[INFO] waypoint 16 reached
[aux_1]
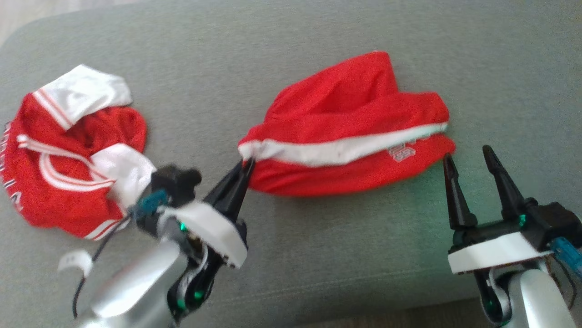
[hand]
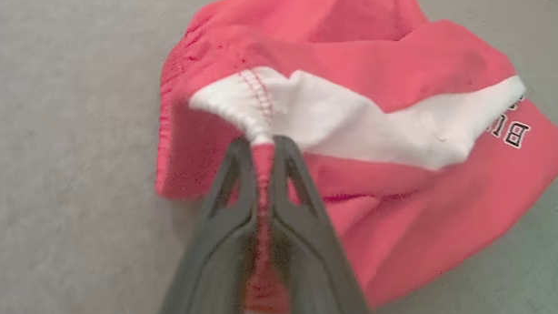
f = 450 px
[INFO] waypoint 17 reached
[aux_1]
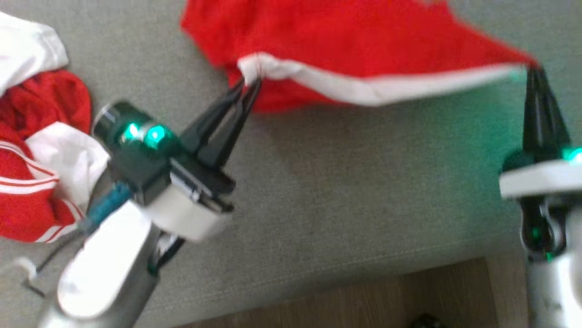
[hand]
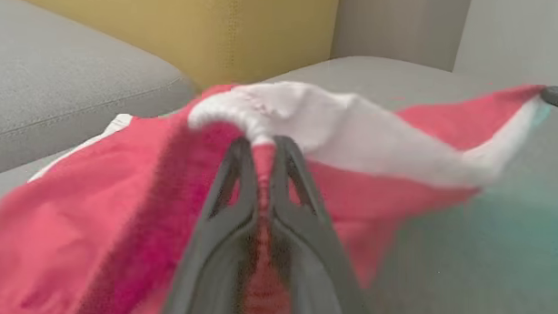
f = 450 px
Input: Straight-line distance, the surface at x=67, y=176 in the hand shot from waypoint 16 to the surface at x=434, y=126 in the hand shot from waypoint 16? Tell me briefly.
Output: I'd say 15.6 centimeters.
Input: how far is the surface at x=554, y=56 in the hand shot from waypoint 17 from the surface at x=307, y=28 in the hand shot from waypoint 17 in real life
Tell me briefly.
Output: 49.1 centimeters or so.
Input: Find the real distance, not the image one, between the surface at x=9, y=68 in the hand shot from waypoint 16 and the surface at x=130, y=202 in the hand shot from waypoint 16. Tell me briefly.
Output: ~8.9 centimeters
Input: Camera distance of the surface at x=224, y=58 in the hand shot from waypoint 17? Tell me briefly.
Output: Estimated at 69.1 centimeters.
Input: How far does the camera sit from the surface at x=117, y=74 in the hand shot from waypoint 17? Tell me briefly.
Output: Roughly 60.0 centimeters from the viewpoint.
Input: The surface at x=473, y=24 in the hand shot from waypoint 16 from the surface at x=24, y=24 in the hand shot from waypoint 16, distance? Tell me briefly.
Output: It's about 37.7 centimeters.
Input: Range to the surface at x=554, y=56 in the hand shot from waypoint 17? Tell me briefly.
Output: I'd estimate 85.6 centimeters.
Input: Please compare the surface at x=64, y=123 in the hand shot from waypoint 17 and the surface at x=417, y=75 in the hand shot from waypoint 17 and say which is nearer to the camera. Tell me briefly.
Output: Looks like the surface at x=64, y=123 in the hand shot from waypoint 17.
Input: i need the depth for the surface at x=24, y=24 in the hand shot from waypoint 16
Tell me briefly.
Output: Estimated at 21.8 centimeters.
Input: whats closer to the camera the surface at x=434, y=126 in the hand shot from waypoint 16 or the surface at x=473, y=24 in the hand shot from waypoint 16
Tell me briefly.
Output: The surface at x=434, y=126 in the hand shot from waypoint 16 sits closer.
